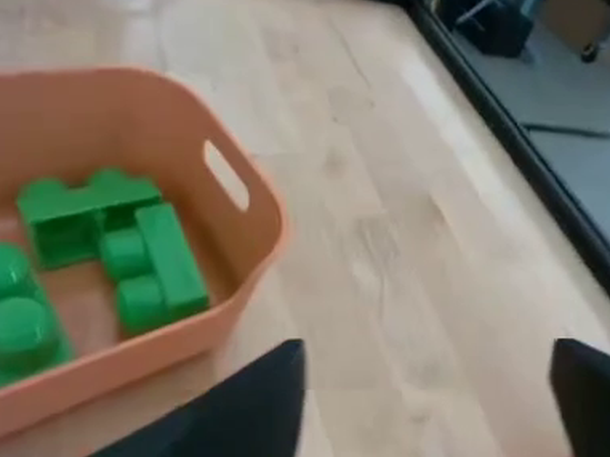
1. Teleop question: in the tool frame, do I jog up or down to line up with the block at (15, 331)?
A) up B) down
B
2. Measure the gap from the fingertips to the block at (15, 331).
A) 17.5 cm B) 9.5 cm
A
